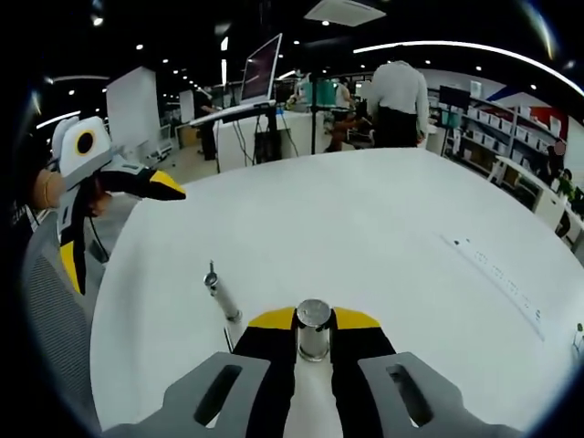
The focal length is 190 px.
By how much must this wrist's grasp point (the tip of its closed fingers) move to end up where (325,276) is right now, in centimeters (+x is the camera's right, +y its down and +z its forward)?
(2.0, 0.0, 9.1)

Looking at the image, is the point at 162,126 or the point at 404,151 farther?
the point at 162,126

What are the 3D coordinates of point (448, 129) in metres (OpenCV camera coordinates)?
(2.810, -1.827, 2.657)

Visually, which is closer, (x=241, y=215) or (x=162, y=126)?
(x=241, y=215)

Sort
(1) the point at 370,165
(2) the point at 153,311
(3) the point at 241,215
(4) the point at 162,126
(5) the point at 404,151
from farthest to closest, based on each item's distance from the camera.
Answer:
(4) the point at 162,126 → (5) the point at 404,151 → (1) the point at 370,165 → (3) the point at 241,215 → (2) the point at 153,311

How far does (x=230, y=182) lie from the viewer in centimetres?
44.4

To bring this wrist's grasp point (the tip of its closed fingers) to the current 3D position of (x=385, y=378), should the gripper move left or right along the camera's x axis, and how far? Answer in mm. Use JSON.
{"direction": "right", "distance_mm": 22}

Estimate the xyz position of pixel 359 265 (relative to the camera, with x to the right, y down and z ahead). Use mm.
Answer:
(68, 52, 229)

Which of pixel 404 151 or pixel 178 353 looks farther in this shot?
pixel 404 151

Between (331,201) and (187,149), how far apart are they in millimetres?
4961

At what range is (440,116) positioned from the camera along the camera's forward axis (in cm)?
274.4

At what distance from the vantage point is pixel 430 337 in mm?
140

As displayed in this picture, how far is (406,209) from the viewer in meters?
0.33

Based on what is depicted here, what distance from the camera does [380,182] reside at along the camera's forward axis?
1.389 ft

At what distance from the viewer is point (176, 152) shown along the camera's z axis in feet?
12.58

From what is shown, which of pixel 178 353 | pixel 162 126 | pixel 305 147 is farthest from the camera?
pixel 162 126

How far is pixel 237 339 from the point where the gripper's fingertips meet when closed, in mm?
87

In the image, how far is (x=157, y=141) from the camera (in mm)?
2779

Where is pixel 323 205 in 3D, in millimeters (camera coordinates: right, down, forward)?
(34, -30, 342)

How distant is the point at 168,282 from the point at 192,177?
9.129 ft

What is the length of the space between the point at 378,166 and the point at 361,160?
0.06 m

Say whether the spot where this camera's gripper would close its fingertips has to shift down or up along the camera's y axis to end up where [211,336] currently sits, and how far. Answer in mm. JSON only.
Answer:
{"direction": "down", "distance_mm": 50}

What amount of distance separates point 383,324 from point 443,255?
15.6 cm

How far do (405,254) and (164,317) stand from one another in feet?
1.04

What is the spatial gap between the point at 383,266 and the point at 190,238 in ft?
0.95

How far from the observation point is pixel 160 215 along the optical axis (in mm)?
331

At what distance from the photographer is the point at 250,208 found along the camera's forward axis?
13.35 inches
